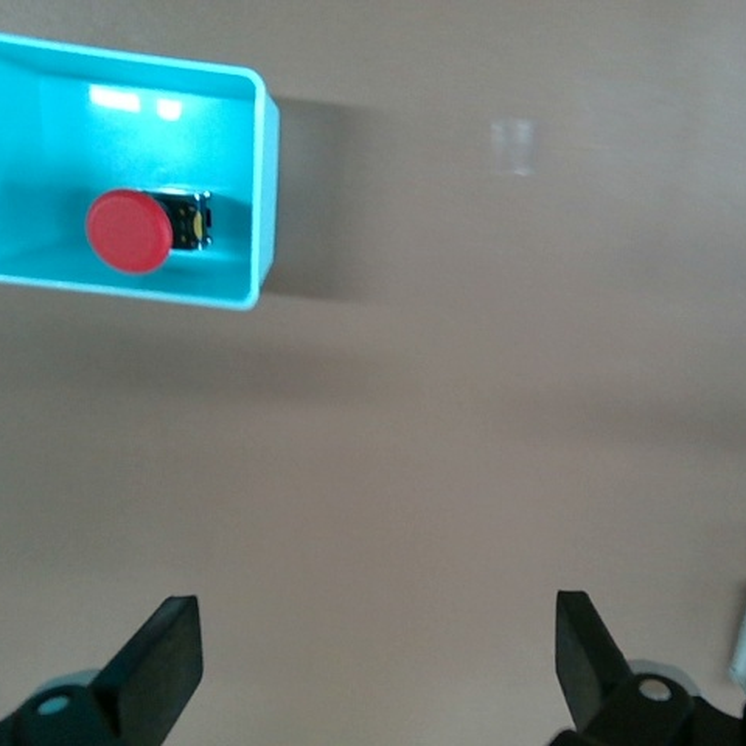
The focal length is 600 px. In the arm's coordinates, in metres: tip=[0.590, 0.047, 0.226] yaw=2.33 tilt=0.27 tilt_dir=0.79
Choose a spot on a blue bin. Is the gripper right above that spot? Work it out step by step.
Blue bin: at (47, 125)
Where the gripper would land: (399, 348)
Error right in the picture ≈ -0.192 m
Error up in the picture ≈ 0.134 m
Picture right, in the arm's axes = (cos(yaw), sin(yaw)) = (cos(2.33), sin(2.33)) = (-0.688, 0.725)
Picture up, in the arm's axes = (-sin(yaw), cos(yaw)) = (-0.725, -0.688)
Move = error right * picture right + error up * picture up = -0.192 * (-0.688, 0.725) + 0.134 * (-0.725, -0.688) = (0.035, -0.231) m
New position = tip + move = (0.590, 0.047) + (0.035, -0.231) = (0.625, -0.184) m
Length of the move = sqrt(0.035^2 + (-0.231)^2) = 0.234 m
Lined up (within 0.02 m)? 0.234 >= 0.02, so no
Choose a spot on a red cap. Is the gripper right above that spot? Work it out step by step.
Red cap: at (129, 232)
Where the gripper would land: (399, 348)
Error right in the picture ≈ -0.121 m
Error up in the picture ≈ 0.083 m
Picture right, in the arm's axes = (cos(yaw), sin(yaw)) = (cos(2.33), sin(2.33)) = (-0.688, 0.725)
Picture up, in the arm's axes = (-sin(yaw), cos(yaw)) = (-0.725, -0.688)
Move = error right * picture right + error up * picture up = -0.121 * (-0.688, 0.725) + 0.083 * (-0.725, -0.688) = (0.023, -0.145) m
New position = tip + move = (0.590, 0.047) + (0.023, -0.145) = (0.613, -0.098) m
Length of the move = sqrt(0.023^2 + (-0.145)^2) = 0.147 m
Lined up (within 0.02 m)? 0.147 >= 0.02, so no
